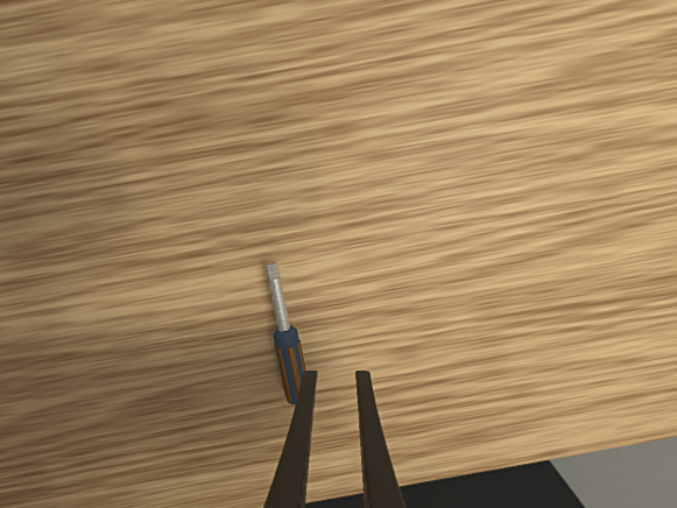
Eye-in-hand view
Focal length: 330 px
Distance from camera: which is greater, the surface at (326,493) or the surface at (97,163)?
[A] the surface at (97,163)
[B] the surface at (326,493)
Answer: [B]
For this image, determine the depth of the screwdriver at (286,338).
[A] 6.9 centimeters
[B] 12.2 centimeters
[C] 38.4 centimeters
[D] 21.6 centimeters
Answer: [D]
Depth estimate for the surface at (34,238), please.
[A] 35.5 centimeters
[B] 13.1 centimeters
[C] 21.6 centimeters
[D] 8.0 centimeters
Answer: [C]
